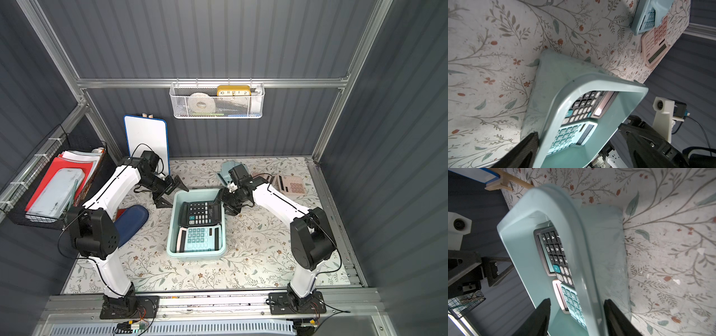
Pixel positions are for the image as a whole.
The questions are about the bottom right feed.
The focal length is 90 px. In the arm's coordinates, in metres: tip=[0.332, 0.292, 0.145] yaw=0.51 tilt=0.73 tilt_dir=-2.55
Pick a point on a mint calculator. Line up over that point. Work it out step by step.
Mint calculator: pixel (572, 298)
Where the gripper would land: (623, 252)
Error right in the picture ≈ -0.059 m
Error up in the picture ≈ -0.099 m
Picture right, in the arm's axes = (cos(yaw), sin(yaw)) = (cos(0.51), sin(0.51)) = (0.873, 0.488)
Picture up, in the arm's axes = (-sin(yaw), cos(yaw)) = (-0.488, 0.873)
Move = error right × picture right + error up × picture up = -0.059 × (0.873, 0.488) + (-0.099) × (-0.488, 0.873) = (-0.003, -0.115) m
New position = tip + move = (0.332, 0.292) + (-0.003, -0.115) = (0.329, 0.177) m
Length of the move = √((-0.003)² + (-0.115)²) = 0.115 m
Lined up before the move (within 0.02 m)? 0.115 ≥ 0.02, so no
